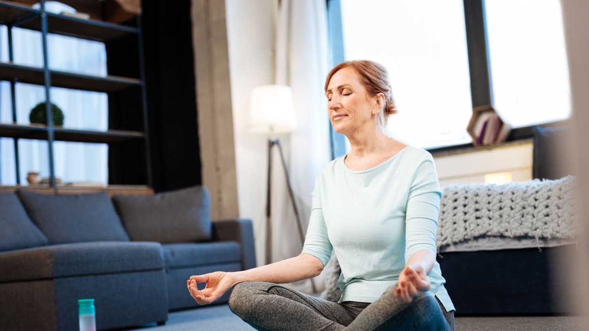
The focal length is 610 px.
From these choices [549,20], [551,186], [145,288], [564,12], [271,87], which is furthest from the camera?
[271,87]

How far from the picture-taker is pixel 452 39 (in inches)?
166

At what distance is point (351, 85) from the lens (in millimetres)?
1587

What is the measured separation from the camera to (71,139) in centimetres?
481

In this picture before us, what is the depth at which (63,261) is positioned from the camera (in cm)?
282

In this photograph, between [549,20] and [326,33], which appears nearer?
[549,20]

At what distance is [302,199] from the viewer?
4.64 m

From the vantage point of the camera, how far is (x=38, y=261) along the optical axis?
2818 millimetres

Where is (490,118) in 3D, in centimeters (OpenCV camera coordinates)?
(123, -30, 385)

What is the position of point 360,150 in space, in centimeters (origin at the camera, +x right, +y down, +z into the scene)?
(18, -4, 164)

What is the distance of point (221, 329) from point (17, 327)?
0.98m

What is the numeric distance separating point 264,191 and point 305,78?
38.2 inches

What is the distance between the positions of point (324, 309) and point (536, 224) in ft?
4.76

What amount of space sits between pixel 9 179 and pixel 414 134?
314 cm

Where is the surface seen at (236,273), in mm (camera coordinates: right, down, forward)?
(-140, 263, 1489)

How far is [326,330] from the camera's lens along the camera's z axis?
1.37 m

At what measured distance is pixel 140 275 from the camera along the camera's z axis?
3127mm

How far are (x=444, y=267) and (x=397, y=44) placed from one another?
7.31ft

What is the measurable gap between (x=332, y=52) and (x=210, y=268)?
2.07 m

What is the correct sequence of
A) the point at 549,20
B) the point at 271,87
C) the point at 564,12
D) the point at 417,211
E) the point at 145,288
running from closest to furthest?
the point at 564,12, the point at 417,211, the point at 145,288, the point at 549,20, the point at 271,87

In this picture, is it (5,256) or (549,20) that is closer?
(5,256)

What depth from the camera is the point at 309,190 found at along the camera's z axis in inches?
181

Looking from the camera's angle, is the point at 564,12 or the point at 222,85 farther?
the point at 222,85
